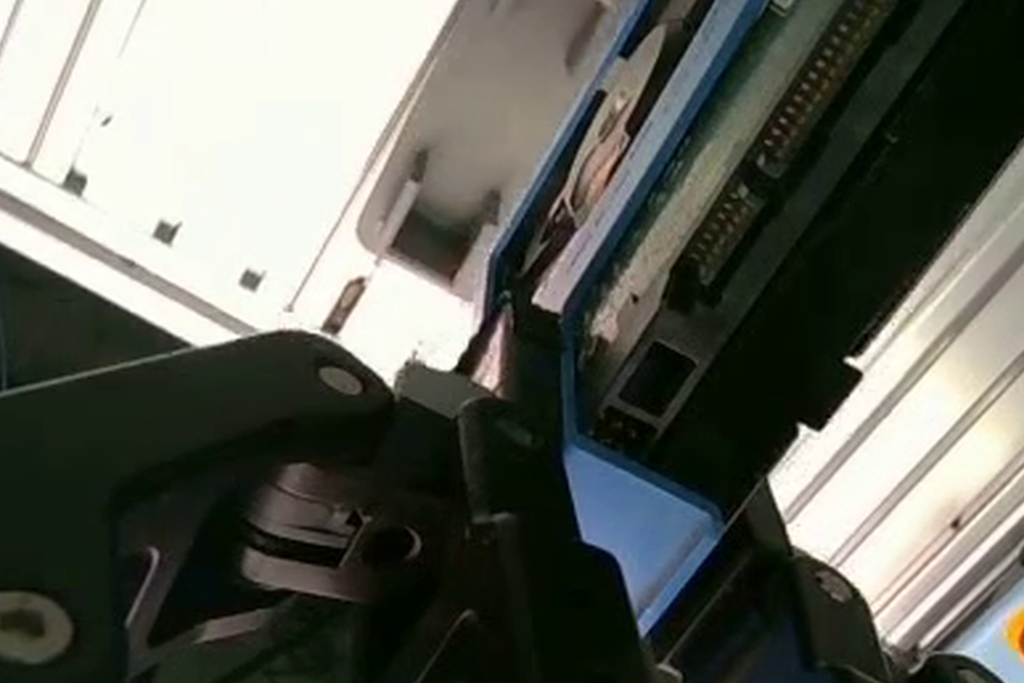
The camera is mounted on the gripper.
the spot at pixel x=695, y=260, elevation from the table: 0.32 m
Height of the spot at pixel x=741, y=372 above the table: 0.33 m
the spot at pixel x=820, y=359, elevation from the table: 0.33 m
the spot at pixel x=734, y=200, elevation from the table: 0.32 m
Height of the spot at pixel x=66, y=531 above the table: 0.37 m
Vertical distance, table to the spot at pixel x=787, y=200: 0.32 m
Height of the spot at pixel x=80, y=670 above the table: 0.39 m
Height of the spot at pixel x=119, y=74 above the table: 0.00 m
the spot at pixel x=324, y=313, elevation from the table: 0.00 m
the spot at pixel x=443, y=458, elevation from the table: 0.34 m
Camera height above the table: 0.44 m
